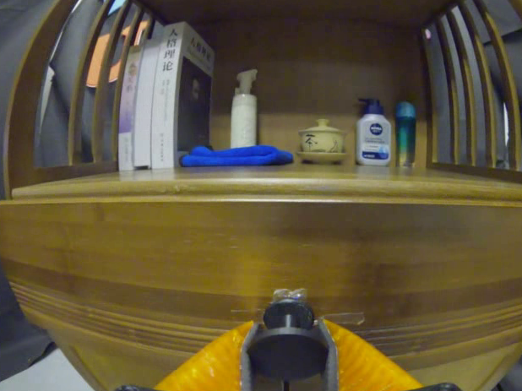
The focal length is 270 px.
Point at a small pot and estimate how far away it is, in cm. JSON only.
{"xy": [320, 139], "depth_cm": 40.7}
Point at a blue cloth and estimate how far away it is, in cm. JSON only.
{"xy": [245, 156], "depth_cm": 34.8}
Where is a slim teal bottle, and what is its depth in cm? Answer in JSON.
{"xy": [406, 111], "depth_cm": 43.3}
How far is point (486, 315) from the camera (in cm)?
15.4
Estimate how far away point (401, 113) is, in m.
0.440
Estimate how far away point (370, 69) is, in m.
0.437
